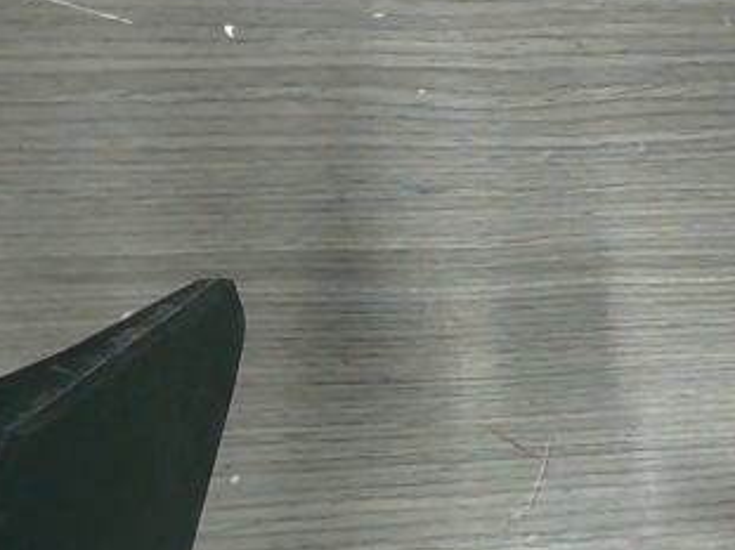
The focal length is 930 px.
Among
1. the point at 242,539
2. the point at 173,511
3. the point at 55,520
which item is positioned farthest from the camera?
the point at 242,539

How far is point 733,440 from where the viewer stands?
0.228m

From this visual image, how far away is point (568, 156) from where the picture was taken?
23.0cm

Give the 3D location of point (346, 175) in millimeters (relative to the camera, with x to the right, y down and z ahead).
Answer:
(-5, -25, 230)

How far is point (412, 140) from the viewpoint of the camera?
230 mm

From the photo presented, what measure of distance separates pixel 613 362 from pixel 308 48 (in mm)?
109

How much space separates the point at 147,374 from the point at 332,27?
0.443 feet

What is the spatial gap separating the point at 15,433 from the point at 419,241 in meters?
0.146

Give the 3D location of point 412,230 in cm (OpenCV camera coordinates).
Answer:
(1.1, -1.1, 22.9)

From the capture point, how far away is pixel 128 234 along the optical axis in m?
0.229

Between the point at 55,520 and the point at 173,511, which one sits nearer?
the point at 55,520

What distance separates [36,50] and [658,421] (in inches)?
6.94

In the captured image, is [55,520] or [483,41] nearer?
[55,520]

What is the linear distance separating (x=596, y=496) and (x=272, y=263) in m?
0.098

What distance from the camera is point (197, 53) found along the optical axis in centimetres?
23.0

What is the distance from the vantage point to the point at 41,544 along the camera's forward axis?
0.095 meters

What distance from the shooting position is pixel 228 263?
0.229 meters

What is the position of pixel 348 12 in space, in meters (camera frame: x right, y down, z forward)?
(-0.005, -0.066, 0.231)

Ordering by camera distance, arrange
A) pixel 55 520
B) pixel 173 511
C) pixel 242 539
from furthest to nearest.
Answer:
pixel 242 539, pixel 173 511, pixel 55 520

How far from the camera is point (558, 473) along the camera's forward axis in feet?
0.748

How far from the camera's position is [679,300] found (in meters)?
0.229

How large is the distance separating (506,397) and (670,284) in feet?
0.166

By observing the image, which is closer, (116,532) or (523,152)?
(116,532)
